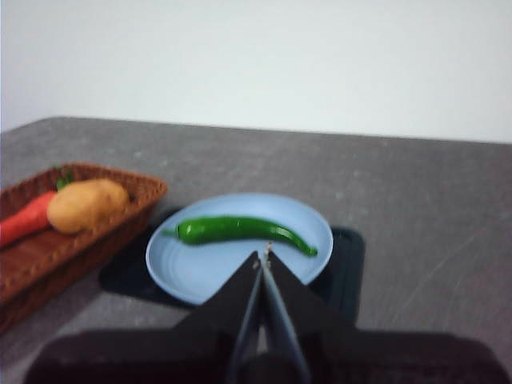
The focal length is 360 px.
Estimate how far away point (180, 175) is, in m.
0.610
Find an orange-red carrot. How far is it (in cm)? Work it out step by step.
Position in the image: (29, 220)
Edge pixels: (22, 209), (34, 231)
Size in pixels = sqrt((34 - 22)**2 + (231 - 209)**2) = 25 px
Actual size ~ 3.1 cm
Depth = focal length * actual size / size in pixels = 360 * 3.1 / 25 = 44.6 cm
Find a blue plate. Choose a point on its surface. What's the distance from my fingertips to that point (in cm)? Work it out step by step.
Where the fingertips would meet: at (262, 260), depth ~ 13.4 cm
Blue plate: at (190, 272), depth ~ 38.2 cm
Forward = object depth - fingertip depth = 38.2 - 13.4 = 24.8 cm
Right of the fingertips ~ -7.6 cm
Down from the fingertips ~ 6.1 cm
Distance = sqrt(forward**2 + right**2 + down**2) = sqrt(24.8**2 + (-7.6)**2 + 6.1**2) = 26.6 cm
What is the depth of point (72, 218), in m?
0.413
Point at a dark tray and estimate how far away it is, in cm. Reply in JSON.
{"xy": [125, 276], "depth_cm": 38.6}
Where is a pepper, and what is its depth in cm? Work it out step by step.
Position in the image: (221, 228)
Edge pixels: (176, 226), (301, 238)
Size in pixels = sqrt((301 - 176)**2 + (238 - 226)**2) = 126 px
Actual size ~ 14.4 cm
Depth = focal length * actual size / size in pixels = 360 * 14.4 / 126 = 41.1 cm
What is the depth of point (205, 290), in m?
0.358
